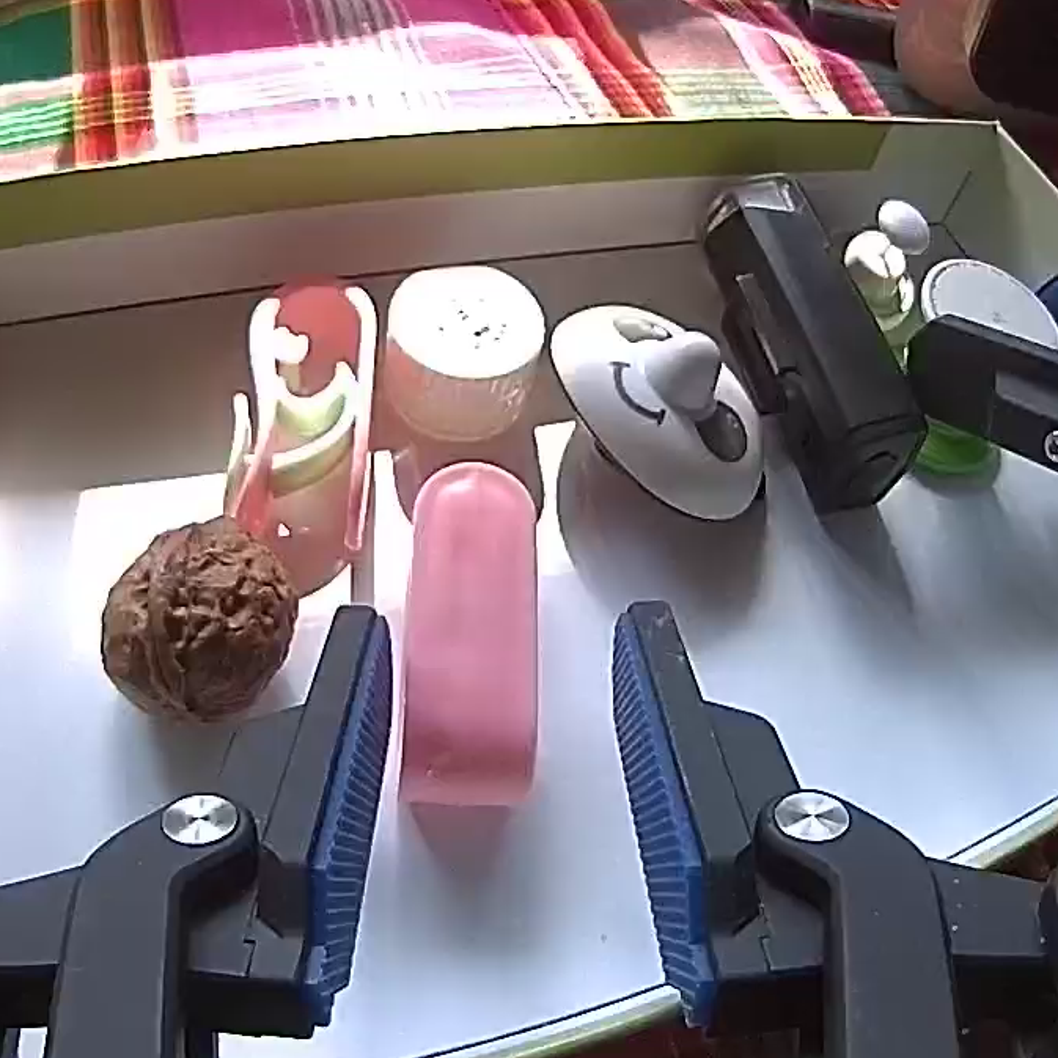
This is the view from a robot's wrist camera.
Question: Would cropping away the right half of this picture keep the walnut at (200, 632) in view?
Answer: yes

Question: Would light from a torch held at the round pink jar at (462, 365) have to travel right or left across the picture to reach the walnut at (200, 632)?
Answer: left

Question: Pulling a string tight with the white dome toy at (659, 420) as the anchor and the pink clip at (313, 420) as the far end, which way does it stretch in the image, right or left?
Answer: left

